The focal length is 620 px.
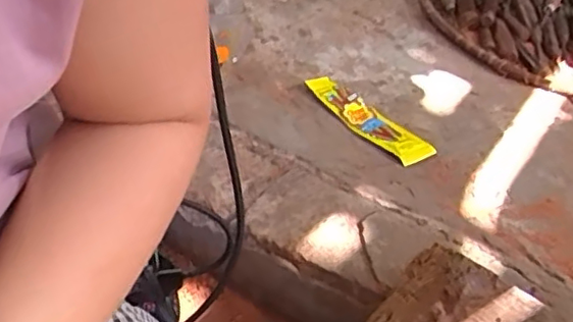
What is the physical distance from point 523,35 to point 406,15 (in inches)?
7.30

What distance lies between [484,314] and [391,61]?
0.50 meters

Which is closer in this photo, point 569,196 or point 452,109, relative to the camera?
point 569,196

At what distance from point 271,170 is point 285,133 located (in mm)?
70

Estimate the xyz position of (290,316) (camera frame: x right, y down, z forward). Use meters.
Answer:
(0.004, 0.149, 0.598)

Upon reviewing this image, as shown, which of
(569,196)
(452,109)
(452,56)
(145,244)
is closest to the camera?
(145,244)

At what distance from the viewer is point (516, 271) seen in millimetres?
558

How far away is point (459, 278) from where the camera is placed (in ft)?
1.54

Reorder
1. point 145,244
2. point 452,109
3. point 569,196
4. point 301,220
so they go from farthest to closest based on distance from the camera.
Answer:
point 452,109 > point 569,196 > point 301,220 > point 145,244

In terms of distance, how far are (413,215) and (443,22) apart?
0.47 meters

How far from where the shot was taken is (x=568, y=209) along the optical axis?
70.7 centimetres

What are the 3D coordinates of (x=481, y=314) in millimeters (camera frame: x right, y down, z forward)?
(148, 116, 468)

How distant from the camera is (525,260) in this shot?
1.943 ft

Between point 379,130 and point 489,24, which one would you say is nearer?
point 379,130

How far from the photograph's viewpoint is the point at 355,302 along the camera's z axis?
1.787ft

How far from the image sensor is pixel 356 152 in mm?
706

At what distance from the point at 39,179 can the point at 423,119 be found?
22.77 inches

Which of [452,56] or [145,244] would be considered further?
[452,56]

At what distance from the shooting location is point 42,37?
197mm

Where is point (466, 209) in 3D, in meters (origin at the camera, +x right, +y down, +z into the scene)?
(0.193, 0.052, 0.662)

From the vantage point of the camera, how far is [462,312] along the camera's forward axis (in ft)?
1.53

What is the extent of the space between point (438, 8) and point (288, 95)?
0.36m

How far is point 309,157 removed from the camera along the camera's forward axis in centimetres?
66.4
